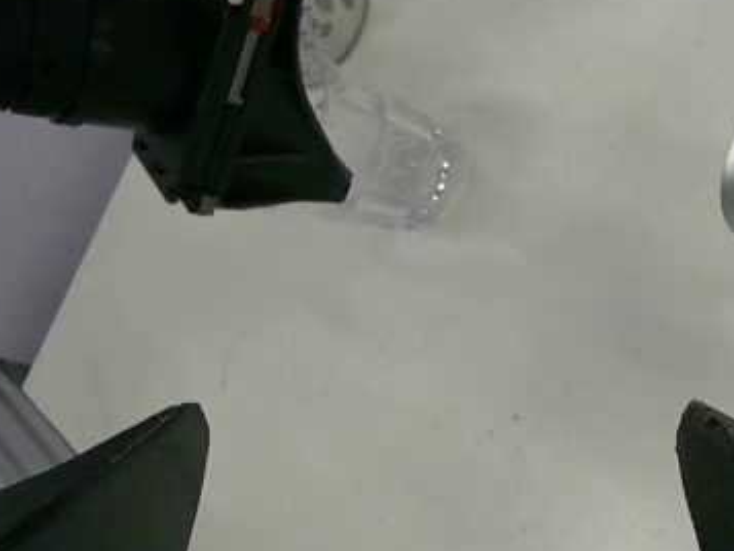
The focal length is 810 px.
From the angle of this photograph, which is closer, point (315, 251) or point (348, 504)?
point (348, 504)

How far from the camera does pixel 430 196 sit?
45.1 centimetres

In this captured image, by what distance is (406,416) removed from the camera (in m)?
0.43

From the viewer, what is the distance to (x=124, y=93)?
0.30 meters

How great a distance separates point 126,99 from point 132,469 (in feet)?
0.69

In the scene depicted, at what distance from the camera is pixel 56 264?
0.77m

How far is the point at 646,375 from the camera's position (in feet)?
1.13

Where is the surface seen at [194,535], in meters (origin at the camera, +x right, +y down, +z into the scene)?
(-0.108, 0.164, 0.515)

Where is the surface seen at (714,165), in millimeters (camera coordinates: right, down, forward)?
(157, -50, 355)

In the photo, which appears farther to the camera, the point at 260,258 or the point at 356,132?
the point at 260,258

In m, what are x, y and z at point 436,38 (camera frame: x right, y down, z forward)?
(0.045, -0.149, 0.513)

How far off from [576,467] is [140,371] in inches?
14.64

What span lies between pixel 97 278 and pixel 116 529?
2.061ft

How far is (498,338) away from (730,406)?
0.12m

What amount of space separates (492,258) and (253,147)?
149 millimetres

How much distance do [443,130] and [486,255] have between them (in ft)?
0.31

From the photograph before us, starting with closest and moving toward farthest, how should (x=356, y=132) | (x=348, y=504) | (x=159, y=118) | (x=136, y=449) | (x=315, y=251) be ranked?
(x=136, y=449), (x=159, y=118), (x=356, y=132), (x=348, y=504), (x=315, y=251)

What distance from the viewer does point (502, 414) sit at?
1.275 ft

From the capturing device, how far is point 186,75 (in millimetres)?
306

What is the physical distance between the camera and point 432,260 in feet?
1.49

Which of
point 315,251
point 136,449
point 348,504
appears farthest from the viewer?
point 315,251

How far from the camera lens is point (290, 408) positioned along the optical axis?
0.49m

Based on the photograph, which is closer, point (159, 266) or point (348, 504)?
point (348, 504)
